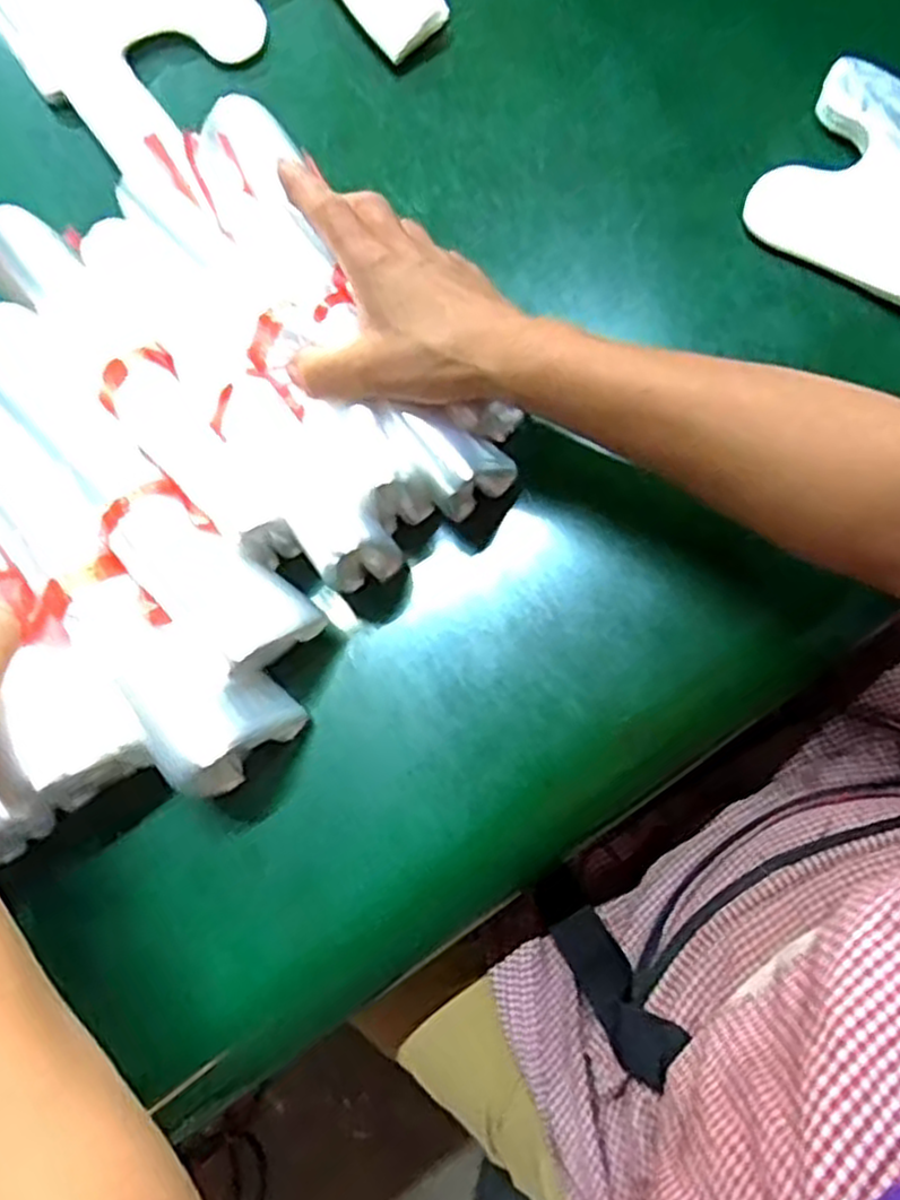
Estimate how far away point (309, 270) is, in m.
0.383
